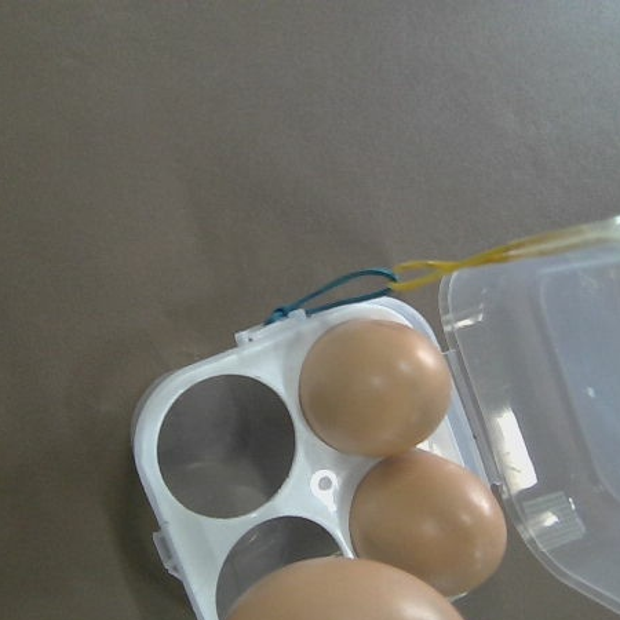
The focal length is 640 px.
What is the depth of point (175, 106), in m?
0.220
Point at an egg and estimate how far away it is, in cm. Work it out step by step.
Position in the image: (324, 609)
Edges: (232, 609), (455, 609)
Apparent span = 455 - 232 = 223 px
Actual span ≈ 4.7 cm
Distance from the camera = focal length × actual span / apparent span = 640 × 4.7 / 223 = 13.5 cm
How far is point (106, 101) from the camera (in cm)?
21.1
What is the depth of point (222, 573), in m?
0.190
